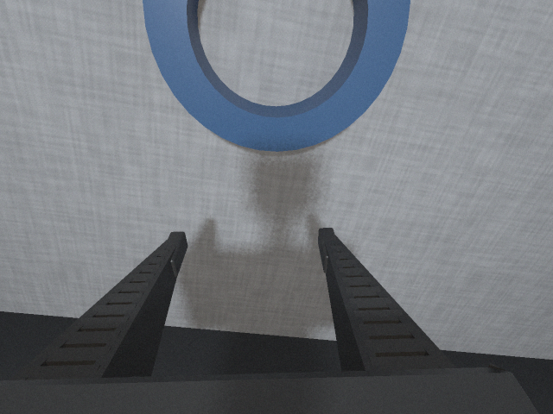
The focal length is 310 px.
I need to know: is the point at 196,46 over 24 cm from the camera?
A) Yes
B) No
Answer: B) No
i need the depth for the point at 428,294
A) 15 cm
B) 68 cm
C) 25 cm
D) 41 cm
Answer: C) 25 cm
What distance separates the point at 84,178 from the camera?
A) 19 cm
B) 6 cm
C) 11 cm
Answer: A) 19 cm
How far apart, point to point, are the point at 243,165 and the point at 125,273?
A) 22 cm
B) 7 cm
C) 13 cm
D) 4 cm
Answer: C) 13 cm
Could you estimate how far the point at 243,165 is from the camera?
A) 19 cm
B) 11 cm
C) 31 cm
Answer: A) 19 cm
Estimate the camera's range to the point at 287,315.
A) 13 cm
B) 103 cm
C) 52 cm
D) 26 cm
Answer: D) 26 cm
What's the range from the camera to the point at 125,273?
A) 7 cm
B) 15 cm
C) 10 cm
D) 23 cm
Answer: D) 23 cm
